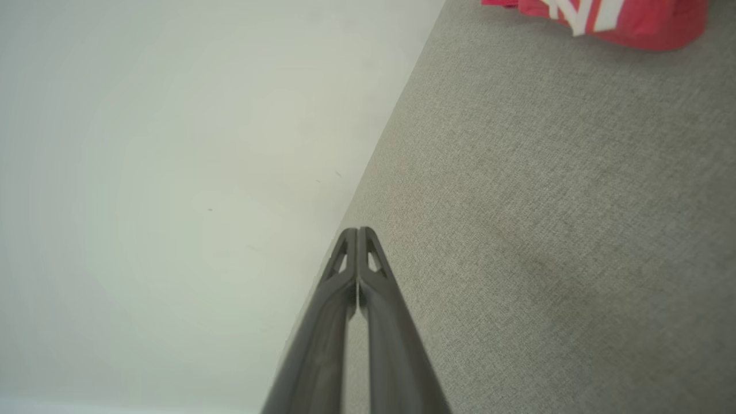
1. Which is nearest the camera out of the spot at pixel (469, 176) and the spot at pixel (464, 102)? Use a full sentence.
Between the spot at pixel (469, 176) and the spot at pixel (464, 102), the one more in the foreground is the spot at pixel (469, 176).
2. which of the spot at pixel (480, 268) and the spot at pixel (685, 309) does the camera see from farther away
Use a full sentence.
Between the spot at pixel (480, 268) and the spot at pixel (685, 309), the one lying at greater depth is the spot at pixel (480, 268).
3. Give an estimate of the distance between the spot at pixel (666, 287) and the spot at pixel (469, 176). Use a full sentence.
The distance from the spot at pixel (666, 287) to the spot at pixel (469, 176) is 0.140 m.
